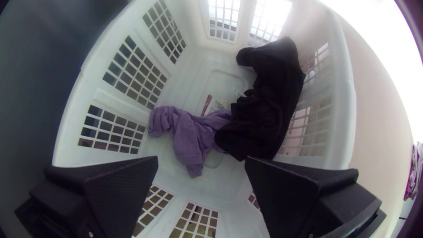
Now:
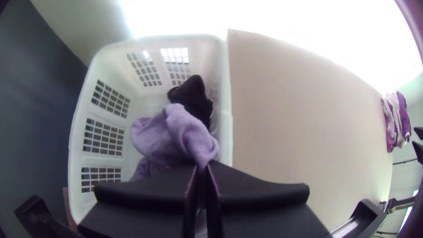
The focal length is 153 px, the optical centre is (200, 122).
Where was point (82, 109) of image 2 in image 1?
[127, 20]
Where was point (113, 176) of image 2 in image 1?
[133, 134]
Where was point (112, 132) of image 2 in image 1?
[153, 73]
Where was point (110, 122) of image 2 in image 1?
[155, 59]
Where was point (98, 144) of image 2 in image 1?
[128, 80]
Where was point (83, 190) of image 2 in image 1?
[81, 142]
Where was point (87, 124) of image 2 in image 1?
[124, 44]
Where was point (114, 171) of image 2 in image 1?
[137, 128]
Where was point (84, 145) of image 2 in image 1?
[108, 72]
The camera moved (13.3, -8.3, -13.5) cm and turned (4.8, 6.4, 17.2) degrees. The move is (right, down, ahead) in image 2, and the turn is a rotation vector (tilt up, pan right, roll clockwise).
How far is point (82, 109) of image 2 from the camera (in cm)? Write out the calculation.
Same point in image 1: (127, 20)
Lens distortion: too large to triangulate
Depth by eye ≈ 34.2 cm
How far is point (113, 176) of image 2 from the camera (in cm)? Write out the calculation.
Same point in image 1: (133, 134)
Lens distortion: too large to triangulate
Depth by eye ≈ 46.3 cm
